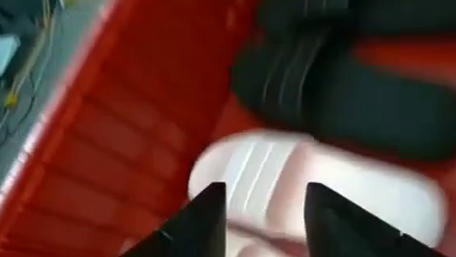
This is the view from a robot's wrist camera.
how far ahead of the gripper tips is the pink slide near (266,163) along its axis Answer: 25.0 centimeters
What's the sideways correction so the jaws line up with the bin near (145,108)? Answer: 9.2 centimeters to the left
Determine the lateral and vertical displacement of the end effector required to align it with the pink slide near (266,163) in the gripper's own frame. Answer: 2.4 centimeters to the right; 10.3 centimeters down
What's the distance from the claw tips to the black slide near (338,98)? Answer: 31.7 centimeters
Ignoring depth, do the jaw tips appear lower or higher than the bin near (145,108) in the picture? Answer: lower
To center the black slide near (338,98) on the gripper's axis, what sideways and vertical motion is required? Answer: 10.1 centimeters to the right; 5.0 centimeters down
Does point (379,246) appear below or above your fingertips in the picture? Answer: below
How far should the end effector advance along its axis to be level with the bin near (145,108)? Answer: 25.0 centimeters
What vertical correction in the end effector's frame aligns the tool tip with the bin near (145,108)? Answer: 4.7 centimeters down
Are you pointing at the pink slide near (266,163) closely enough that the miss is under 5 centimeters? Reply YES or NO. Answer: NO
